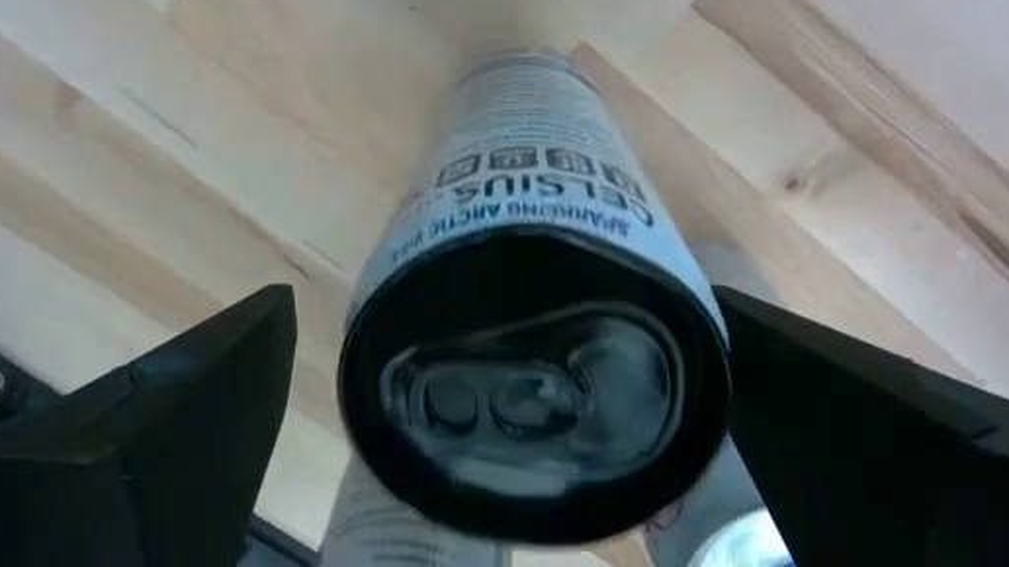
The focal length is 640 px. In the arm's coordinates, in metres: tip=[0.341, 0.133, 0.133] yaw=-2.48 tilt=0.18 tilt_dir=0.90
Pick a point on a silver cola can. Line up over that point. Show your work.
Silver cola can: pixel (536, 370)
Spot straight below the gripper: (512, 317)
Gap right in the picture ≈ 0.004 m
Gap up in the picture ≈ 0.004 m
Picture right, in the arm's axes = (cos(yaw), sin(yaw)) = (cos(-2.48), sin(-2.48)) = (-0.789, -0.614)
Picture up, in the arm's axes = (-sin(yaw), cos(yaw)) = (0.614, -0.789)
Move = gap right × picture right + gap up × picture up = 0.004 × (-0.789, -0.614) + 0.004 × (0.614, -0.789) = (-0.001, -0.006) m
Goal = tip + move = (0.341, 0.133) + (-0.001, -0.006) = (0.340, 0.127) m
Distance to move = √((-0.001)² + (-0.006)²) = 0.006 m
Lined up already (within 0.02 m)? 0.006 < 0.02, so yes
